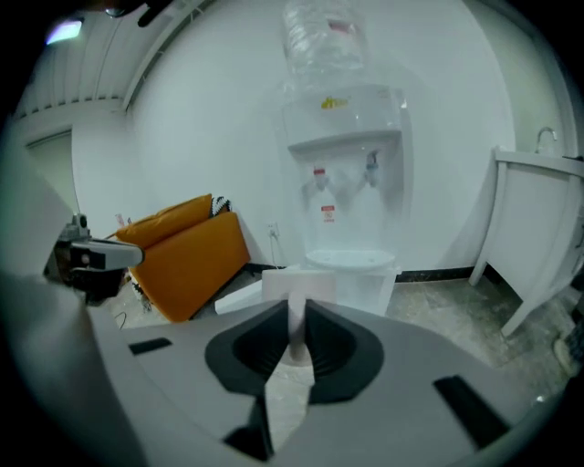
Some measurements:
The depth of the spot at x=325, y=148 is 10.6 in.
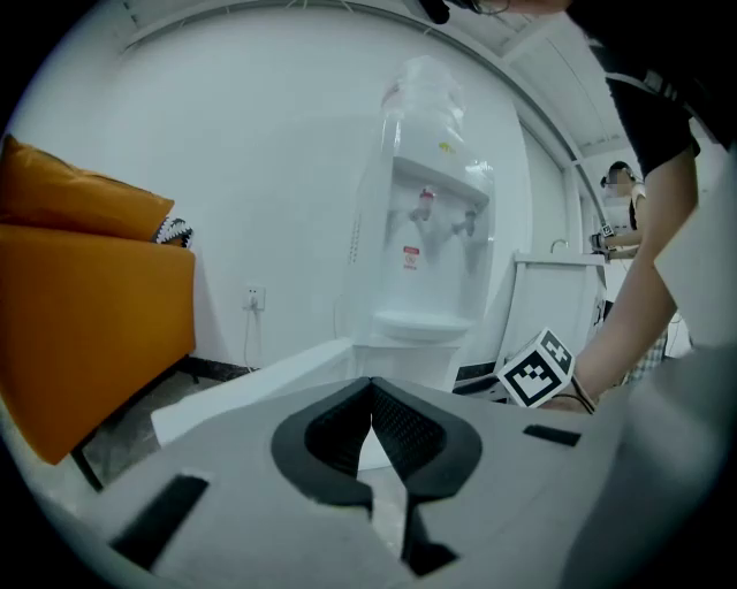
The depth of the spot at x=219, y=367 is 22.1 in.
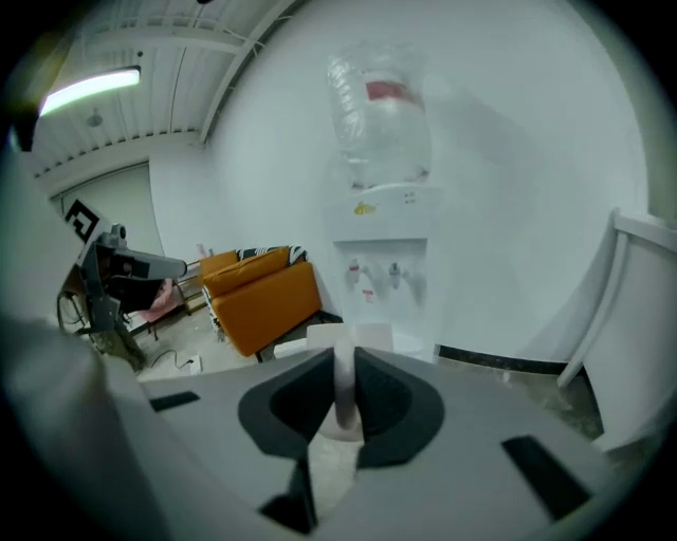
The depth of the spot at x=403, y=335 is 16.6 in.
